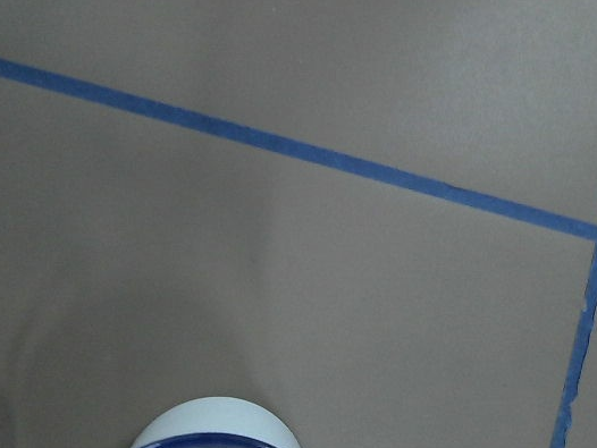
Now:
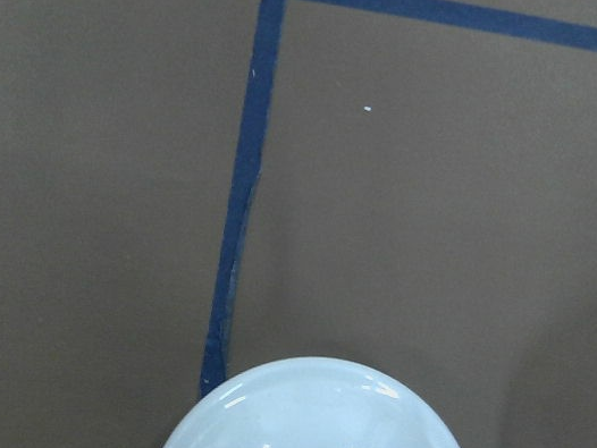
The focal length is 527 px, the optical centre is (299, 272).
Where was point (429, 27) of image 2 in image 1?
[26, 83]
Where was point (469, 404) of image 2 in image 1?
[15, 354]
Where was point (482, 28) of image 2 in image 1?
[67, 88]
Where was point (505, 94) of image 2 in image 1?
[76, 139]
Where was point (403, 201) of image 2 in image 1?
out of view
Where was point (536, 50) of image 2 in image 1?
[105, 109]
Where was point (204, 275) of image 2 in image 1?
out of view
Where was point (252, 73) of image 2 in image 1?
out of view
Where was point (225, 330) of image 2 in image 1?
out of view
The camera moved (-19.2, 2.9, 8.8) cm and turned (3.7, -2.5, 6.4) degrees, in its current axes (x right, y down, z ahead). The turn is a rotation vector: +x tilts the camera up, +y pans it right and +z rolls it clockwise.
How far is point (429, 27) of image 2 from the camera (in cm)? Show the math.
In image 1: (26, 83)
Lens distortion: small
With the camera's turn undone = (26, 83) rotated by (-3.7, 2.5, -6.4) degrees = (43, 153)
Parallax in x = 43 − 429 = -386 px
Pixels from centre = 43 − 299 = -256 px
Depth = (focal length × move right − pixels from centre × move ahead) ÷ parallax = (527 × (-19.2) − (-256) × 8.8) ÷ (-386) = (-10118.4 − (-2252.8)) ÷ (-386) = -7865.6 ÷ (-386) = 20.4 cm
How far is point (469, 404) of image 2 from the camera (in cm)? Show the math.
In image 1: (15, 354)
Lens distortion: small
With the camera's turn undone = (15, 354) rotated by (-3.7, 2.5, -6.4) degrees = (53, 417)
Parallax in x = 53 − 469 = -416 px
Pixels from centre = 53 − 299 = -246 px
Depth = (focal length × move right − pixels from centre × move ahead) ÷ parallax = (527 × (-19.2) − (-246) × 8.8) ÷ (-416) = (-10118.4 − (-2164.8)) ÷ (-416) = -7953.6 ÷ (-416) = 19.1 cm
